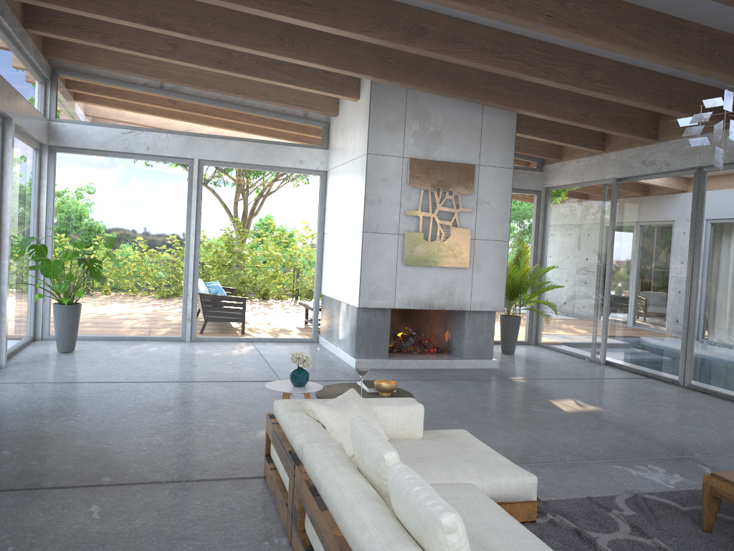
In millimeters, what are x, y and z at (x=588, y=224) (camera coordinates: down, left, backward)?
(-781, -3430, -9827)

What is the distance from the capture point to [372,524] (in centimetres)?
225

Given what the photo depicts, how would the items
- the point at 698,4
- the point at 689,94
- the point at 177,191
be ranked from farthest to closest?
the point at 177,191 > the point at 689,94 > the point at 698,4

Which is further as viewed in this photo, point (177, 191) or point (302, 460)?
point (177, 191)

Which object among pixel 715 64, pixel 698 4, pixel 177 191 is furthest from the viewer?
pixel 177 191

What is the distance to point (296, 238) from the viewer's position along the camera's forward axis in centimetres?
983

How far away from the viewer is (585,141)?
9.31m

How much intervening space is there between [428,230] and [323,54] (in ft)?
8.24

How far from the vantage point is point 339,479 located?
2663mm

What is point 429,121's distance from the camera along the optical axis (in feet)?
26.5

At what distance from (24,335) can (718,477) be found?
804 centimetres

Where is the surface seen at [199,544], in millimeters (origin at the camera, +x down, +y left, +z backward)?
(1325, 826, -3137)

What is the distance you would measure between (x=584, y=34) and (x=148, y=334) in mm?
7007

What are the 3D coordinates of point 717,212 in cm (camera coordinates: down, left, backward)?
(-76, -420, -761)

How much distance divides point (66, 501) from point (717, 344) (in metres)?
7.08

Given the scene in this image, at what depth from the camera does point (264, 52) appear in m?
6.84

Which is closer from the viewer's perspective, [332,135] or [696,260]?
[696,260]

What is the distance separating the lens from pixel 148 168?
915 cm

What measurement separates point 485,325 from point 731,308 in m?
2.91

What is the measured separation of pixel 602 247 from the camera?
9.49 metres

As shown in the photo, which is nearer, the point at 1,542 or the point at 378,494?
the point at 378,494

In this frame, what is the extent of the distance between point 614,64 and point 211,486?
19.0 feet

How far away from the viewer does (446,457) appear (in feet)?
12.2
